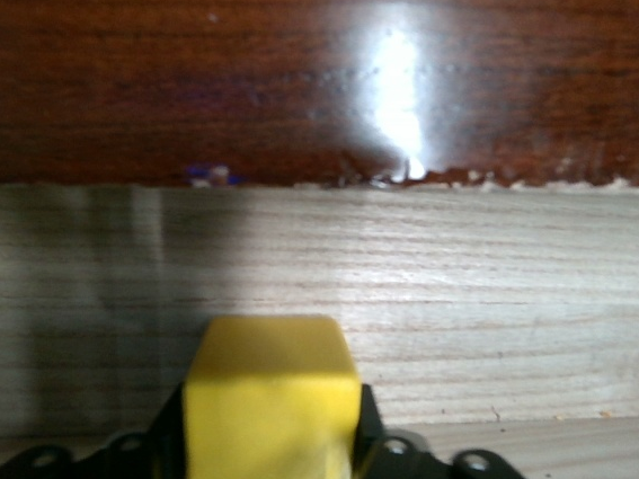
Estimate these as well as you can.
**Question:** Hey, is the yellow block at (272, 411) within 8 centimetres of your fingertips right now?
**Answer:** yes

